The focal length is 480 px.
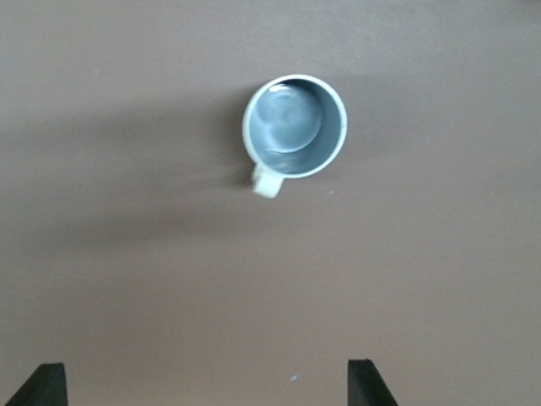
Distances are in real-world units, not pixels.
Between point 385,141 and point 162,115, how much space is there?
0.225 m

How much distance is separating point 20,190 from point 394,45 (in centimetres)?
40.6

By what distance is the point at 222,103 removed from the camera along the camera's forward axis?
0.469 m

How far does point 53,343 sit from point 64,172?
20.4 centimetres

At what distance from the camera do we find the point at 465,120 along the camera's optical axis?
1.588ft

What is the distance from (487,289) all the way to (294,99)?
29.7 cm

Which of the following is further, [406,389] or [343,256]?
[406,389]

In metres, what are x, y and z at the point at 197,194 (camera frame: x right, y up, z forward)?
(-0.077, 0.009, 0.493)

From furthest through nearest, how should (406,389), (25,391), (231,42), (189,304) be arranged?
1. (406,389)
2. (189,304)
3. (231,42)
4. (25,391)

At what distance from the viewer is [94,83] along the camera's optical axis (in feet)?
1.503

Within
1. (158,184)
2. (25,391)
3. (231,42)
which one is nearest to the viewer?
(25,391)

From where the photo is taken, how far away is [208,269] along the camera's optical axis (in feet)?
1.695

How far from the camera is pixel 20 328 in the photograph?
1.730 ft

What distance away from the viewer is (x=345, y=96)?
473 mm

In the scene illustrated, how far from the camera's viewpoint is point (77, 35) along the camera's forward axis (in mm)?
445

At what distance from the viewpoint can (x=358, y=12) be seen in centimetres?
45.2

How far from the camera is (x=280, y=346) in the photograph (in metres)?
0.546

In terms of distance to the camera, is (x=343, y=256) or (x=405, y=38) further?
(x=343, y=256)

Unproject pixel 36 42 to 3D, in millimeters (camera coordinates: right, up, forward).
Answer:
(-227, 156, 445)

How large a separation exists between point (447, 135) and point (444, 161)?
26 mm

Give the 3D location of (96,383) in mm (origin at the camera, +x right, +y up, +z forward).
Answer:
(-204, -212, 550)

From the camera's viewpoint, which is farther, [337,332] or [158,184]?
[337,332]

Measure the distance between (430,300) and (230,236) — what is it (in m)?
0.231
